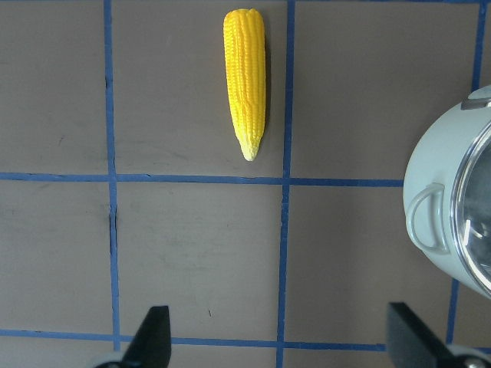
**Please find the distance between the pot at pixel (433, 158) and the gripper's fingertips. Give it in mm.**
315mm

